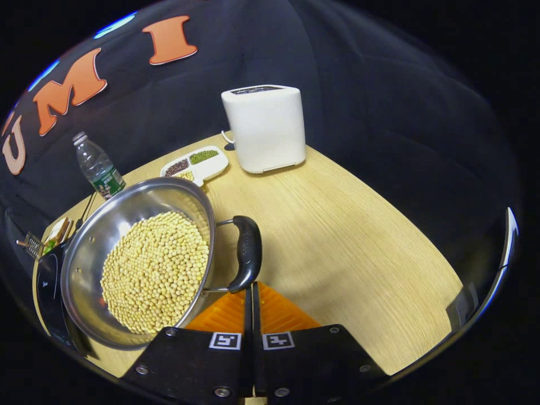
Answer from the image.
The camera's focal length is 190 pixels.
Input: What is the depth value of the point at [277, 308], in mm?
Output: Its depth is about 97 millimetres.
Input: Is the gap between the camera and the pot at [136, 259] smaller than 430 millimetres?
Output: yes
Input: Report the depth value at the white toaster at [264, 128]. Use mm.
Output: 239 millimetres from the camera.
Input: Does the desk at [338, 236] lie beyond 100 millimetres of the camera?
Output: yes
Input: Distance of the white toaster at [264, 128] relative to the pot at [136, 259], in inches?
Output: Somewhere around 11 inches.
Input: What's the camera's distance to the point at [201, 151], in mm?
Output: I'd estimate 402 millimetres.
